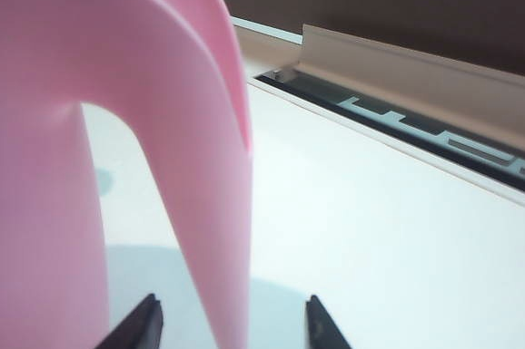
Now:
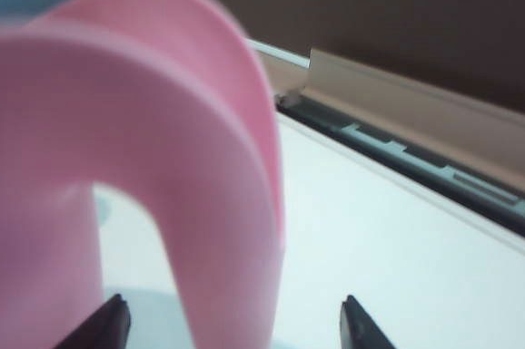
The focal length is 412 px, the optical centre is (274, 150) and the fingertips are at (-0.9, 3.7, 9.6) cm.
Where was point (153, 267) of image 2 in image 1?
[154, 226]
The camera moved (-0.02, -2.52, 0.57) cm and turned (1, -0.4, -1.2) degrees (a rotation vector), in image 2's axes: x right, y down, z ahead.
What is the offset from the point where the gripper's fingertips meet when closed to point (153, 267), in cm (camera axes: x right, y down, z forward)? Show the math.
In image 1: (154, 226)
Lens distortion: small
Corrected for the turn = (154, 226) rotated by (-1, 0.4, 1.2) degrees = (155, 231)
Parallax in y = 231 - 267 = -36 px
Pixels from centre = 231 - 150 = 81 px
Depth = (focal length * move down - pixels from centre * move ahead) / parallax = (412 * (-2.52) - 81 * 0.57) / (-36) = (-1038.24 - 46.17) / (-36) = -1084.41 / (-36) = 30.1 cm
Right of the camera = (x - centre x) * depth / focal length = (153 - 274) * 30.1 / 412 = -8.8 cm
Down from the camera = (y - centre y) * depth / focal length = (267 - 150) * 30.1 / 412 = 8.5 cm
From the fingertips = (right, down, depth) - fingertips = (-8.8, 8.5, 30.1) - (-0.9, 3.7, 9.6) = (-7.9, 4.8, 20.5) cm
If I closed now, would that point be between the fingertips? no
